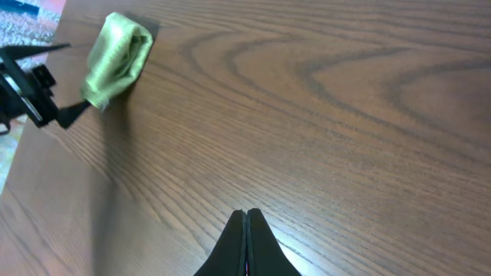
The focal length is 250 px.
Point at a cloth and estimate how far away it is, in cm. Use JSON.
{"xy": [121, 47], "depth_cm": 40.9}
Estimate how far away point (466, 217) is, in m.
0.19
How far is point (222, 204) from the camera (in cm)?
31.0
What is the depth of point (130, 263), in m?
0.38
